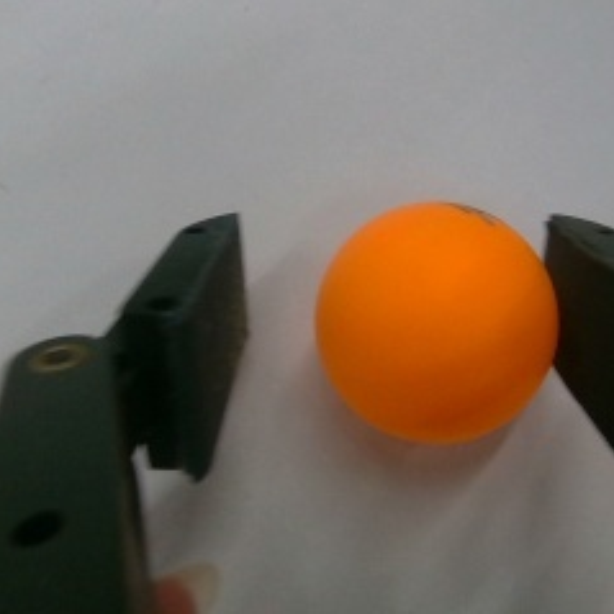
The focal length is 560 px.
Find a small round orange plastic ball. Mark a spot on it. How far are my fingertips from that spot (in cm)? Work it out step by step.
Where the fingertips would meet: pixel (381, 281), depth ≈ 10.8 cm
Small round orange plastic ball: pixel (438, 304), depth ≈ 7.6 cm
Forward = object depth - fingertip depth = 7.6 - 10.8 = -3.2 cm
Right of the fingertips ≈ 0.6 cm
Down from the fingertips ≈ 0.4 cm
Straight-line distance = √(forward² + right² + down²) = √((-3.2)² + 0.6² + 0.4²) = 3.3 cm
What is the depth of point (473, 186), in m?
0.130
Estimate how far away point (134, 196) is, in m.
0.116
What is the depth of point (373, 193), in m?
0.125
